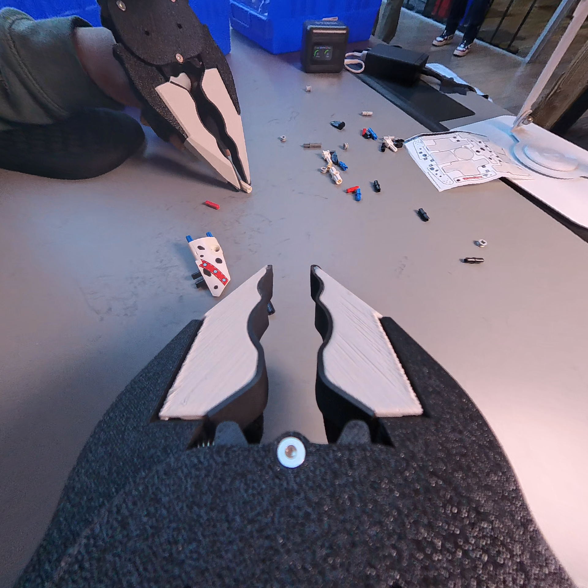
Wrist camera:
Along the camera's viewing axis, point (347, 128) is 356 mm out.
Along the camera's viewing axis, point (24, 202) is 243 mm out.
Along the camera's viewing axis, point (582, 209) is 279 mm out.
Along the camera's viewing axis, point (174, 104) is 216 mm out.
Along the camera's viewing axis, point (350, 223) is 253 mm out.
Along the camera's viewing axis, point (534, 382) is 176 mm out.
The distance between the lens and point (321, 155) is 317 mm.
